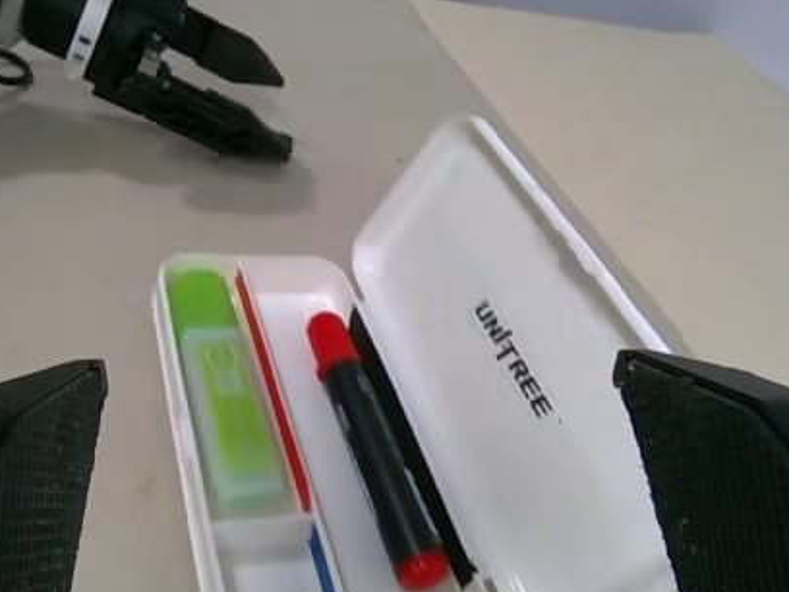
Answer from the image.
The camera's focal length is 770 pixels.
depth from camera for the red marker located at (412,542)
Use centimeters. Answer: About 23.9 cm from the camera.
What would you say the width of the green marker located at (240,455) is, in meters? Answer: roughly 0.024 m
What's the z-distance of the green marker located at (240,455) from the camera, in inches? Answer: Its depth is about 10.3 in.
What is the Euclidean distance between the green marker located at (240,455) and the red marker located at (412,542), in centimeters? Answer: Somewhere around 6.5 cm.
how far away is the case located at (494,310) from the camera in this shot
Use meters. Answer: I'd say 0.276 m.
